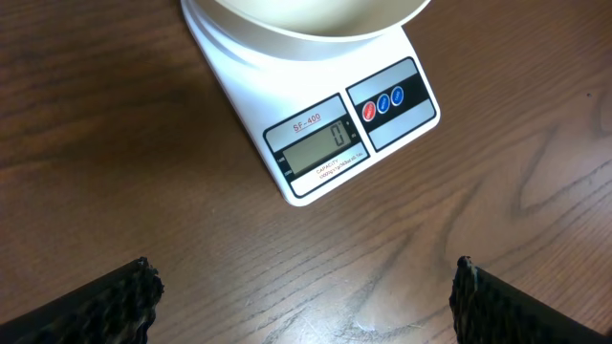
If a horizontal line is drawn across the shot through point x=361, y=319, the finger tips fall above it.
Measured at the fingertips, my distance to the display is 6 in.
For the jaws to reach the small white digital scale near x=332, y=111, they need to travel 1 in to the right, 0 in up and 6 in forward.
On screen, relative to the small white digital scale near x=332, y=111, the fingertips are lower.
